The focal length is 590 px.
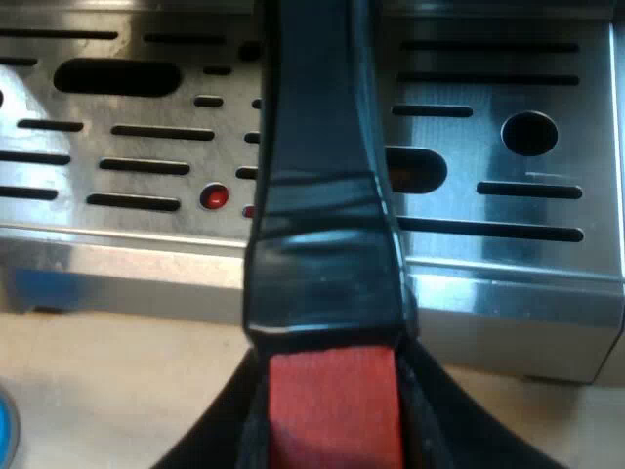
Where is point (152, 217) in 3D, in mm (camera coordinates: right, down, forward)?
(-62, -10, 220)

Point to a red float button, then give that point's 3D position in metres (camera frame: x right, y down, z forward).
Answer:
(214, 196), at (-0.040, -0.018, 0.221)

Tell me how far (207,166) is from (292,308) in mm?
147

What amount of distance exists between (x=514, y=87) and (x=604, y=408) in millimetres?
125

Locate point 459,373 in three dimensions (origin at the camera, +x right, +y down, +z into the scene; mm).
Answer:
(55, 51, 237)

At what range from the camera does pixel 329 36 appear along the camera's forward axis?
0.10 metres

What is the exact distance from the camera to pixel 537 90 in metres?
0.22

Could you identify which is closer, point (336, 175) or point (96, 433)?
point (336, 175)

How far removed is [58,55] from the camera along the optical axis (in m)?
0.26

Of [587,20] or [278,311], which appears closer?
[278,311]

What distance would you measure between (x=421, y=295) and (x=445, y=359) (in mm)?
41

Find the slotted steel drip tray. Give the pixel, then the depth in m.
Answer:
(488,176), 0.208 m

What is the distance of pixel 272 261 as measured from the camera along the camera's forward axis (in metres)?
0.09

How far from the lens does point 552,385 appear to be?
0.23m

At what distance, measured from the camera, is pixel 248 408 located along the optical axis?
85 mm

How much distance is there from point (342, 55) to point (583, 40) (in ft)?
0.53

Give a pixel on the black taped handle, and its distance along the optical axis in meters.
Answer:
(322, 264), 0.091 meters

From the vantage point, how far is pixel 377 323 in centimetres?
8.8

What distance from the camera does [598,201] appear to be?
199 millimetres

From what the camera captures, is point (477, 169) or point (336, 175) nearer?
point (336, 175)
